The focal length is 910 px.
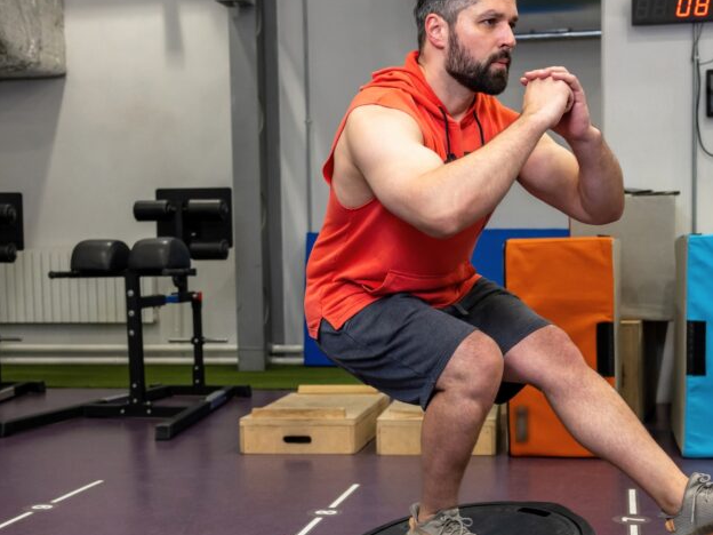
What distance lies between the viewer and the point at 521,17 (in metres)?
6.07

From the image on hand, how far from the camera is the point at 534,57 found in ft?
21.1

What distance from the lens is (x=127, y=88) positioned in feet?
23.4

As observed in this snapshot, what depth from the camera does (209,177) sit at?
7.03 m

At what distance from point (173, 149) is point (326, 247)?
5.12 metres

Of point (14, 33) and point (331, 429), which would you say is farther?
point (14, 33)

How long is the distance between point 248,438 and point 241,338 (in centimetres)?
250

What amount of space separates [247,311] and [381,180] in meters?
4.78

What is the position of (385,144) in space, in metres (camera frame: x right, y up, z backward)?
(0.06, 0.26, -1.91)

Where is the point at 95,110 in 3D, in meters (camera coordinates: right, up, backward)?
(-1.98, 1.20, -7.21)

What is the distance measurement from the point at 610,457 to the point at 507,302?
479 millimetres

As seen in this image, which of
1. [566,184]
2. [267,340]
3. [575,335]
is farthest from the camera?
[267,340]

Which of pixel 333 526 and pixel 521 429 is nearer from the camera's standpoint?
pixel 333 526

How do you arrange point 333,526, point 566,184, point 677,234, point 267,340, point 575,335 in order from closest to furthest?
point 566,184, point 333,526, point 575,335, point 677,234, point 267,340

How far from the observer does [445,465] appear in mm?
2089

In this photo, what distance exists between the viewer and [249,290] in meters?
6.54

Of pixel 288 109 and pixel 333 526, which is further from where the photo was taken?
pixel 288 109

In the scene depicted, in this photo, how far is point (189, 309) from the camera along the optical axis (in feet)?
23.1

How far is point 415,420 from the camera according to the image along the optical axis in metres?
3.92

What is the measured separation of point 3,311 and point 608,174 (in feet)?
20.2

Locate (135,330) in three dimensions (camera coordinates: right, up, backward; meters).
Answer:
(-1.16, -0.34, -4.94)

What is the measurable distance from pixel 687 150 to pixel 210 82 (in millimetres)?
3747

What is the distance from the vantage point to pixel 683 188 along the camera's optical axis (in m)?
4.68
